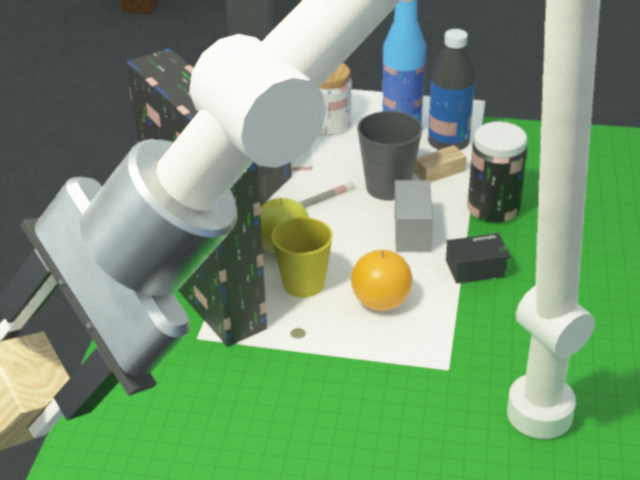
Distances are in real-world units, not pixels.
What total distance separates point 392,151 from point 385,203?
89 millimetres

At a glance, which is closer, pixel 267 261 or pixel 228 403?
pixel 228 403

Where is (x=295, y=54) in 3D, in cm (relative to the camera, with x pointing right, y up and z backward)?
(-1.3, 9.9, -57.1)

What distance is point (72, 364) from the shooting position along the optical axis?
7.668 ft

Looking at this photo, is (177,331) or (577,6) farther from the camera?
(577,6)

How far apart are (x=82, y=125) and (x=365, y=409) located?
215.3 cm

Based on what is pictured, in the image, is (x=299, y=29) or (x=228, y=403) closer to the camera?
(x=299, y=29)

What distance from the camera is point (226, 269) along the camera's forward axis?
117.1 centimetres

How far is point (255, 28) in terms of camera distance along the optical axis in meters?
2.871

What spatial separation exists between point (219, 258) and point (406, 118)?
41.7 centimetres

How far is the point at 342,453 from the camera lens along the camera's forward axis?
111.2cm

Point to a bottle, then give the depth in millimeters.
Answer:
(452, 94), 1496 millimeters

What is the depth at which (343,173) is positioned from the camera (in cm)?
151.6

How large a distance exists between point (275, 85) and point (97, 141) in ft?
8.476

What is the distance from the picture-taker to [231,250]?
116.1 centimetres

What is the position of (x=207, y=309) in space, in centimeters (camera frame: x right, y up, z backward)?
(-13.1, -8.1, -124.9)

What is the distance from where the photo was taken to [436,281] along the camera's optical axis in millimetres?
1327

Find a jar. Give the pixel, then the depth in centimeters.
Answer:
(497, 172), 136.4 centimeters

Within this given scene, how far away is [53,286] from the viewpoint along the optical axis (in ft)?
2.277
